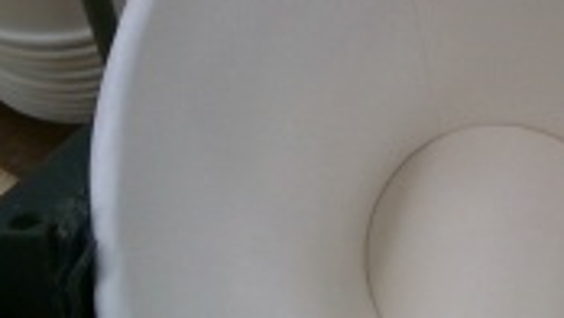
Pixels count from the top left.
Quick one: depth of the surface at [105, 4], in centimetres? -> about 17.1 centimetres
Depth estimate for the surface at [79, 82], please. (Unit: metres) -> about 0.222 metres
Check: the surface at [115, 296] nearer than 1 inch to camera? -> nope
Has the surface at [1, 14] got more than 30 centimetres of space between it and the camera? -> nope
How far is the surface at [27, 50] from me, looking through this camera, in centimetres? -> about 21.0 centimetres
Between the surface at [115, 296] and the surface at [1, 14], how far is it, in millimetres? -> about 149 millimetres
